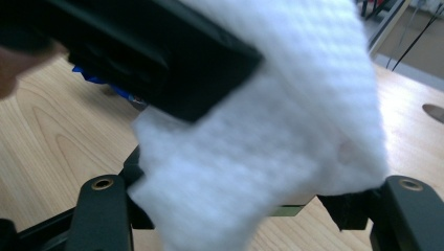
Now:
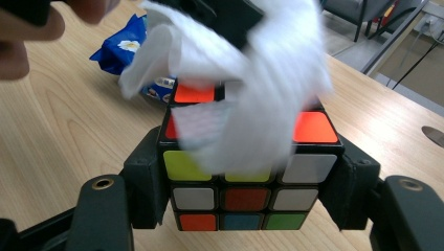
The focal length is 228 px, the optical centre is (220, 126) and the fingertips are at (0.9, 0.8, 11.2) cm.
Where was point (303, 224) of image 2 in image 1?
[298, 213]
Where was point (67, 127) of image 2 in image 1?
[55, 141]
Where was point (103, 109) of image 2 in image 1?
[91, 120]
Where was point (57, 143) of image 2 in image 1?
[45, 159]
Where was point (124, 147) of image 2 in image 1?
[114, 157]
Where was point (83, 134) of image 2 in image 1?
[72, 147]
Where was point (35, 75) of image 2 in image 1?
[21, 93]
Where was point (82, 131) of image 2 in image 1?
[70, 144]
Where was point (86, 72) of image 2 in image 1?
[72, 85]
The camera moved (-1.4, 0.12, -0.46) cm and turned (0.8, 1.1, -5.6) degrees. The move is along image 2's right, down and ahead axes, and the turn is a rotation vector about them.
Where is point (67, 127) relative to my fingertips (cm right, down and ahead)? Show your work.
In image 1: (55, 141)
Lens distortion: small
With the camera's turn undone = (55, 141) rotated by (-0.8, -1.1, 5.6) degrees = (47, 128)
Disparity in x = 47 − 67 = -20 px
Pixels from centre = 47 − 220 = -173 px
Depth = (focal length × move right − pixels from centre × move ahead) / disparity = (228 × (-1.4) − (-173) × (-0.46)) / (-20) = (-319.2 − 79.58) / (-20) = -398.78 / (-20) = 19.9 cm
Right of the camera = (x − centre x) × depth / focal length = (67 − 220) × 19.9 / 228 = -13.4 cm
Down from the camera = (y − centre y) × depth / focal length = (127 − 126) × 19.9 / 228 = 0.1 cm
From the fingertips = (right, down, depth) − fingertips = (-13.4, 0.1, 19.9) − (0.9, 0.8, 11.2) = (-14.3, -0.7, 8.7) cm
Between the fingers? no
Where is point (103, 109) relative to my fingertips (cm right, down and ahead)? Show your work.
In image 1: (91, 120)
Lens distortion: small
With the camera's turn undone = (91, 120) rotated by (-0.8, -1.1, 5.6) degrees = (86, 110)
Disparity in x = 86 − 103 = -17 px
Pixels from centre = 86 − 220 = -134 px
Depth = (focal length × move right − pixels from centre × move ahead) / disparity = (228 × (-1.4) − (-134) × (-0.46)) / (-17) = (-319.2 − 61.64) / (-17) = -380.84 / (-17) = 22.4 cm
Right of the camera ≈ -11.7 cm
Down from the camera ≈ -1.7 cm
From the fingertips = (right, down, depth) − fingertips = (-11.7, -1.7, 22.4) − (0.9, 0.8, 11.2) = (-12.6, -2.5, 11.2) cm
Between the fingers? no
